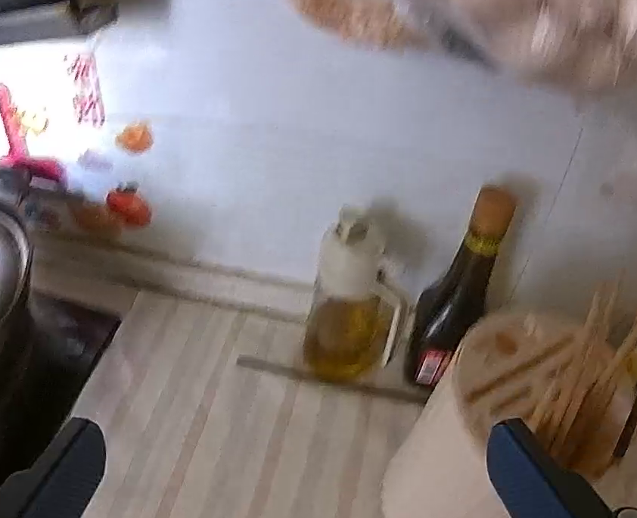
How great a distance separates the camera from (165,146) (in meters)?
0.45

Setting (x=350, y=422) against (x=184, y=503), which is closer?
(x=184, y=503)

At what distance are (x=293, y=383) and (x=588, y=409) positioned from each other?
12.23 inches

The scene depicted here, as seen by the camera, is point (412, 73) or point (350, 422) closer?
point (412, 73)

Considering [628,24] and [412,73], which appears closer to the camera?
[628,24]

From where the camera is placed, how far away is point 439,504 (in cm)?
28.1

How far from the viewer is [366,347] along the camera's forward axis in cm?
47.5

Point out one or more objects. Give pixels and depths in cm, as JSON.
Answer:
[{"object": "dark sauce bottle", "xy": [464, 286], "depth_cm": 40.5}, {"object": "oil jug", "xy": [351, 316], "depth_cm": 44.2}]

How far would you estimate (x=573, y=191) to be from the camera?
0.38 meters

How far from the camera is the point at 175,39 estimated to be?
0.37m

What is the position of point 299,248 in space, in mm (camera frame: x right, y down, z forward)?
(-20, -11, 504)

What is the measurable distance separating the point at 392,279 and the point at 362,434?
16.6 cm

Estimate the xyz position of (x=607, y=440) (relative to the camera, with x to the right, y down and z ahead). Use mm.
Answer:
(194, 116, 247)

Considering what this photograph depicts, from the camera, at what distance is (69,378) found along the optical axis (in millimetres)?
460

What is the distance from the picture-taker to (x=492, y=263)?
0.39 meters

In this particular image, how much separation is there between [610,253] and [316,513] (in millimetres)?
390

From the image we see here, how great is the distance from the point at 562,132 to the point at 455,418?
0.853 ft

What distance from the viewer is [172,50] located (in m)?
0.38
